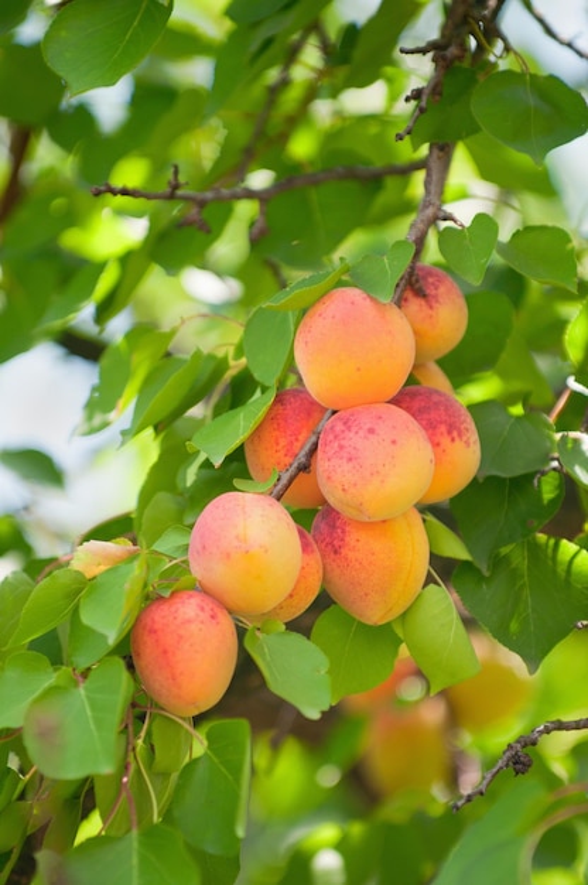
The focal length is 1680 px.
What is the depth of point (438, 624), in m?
0.713
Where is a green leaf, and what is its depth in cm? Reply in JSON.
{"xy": [215, 790], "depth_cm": 63.4}
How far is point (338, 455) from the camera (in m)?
0.665
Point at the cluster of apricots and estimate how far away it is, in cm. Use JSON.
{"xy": [339, 481], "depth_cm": 66.3}
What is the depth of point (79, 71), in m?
0.752
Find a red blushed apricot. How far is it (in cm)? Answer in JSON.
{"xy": [354, 349], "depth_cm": 67.5}
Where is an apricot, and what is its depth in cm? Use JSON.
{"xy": [184, 651], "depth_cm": 63.1}
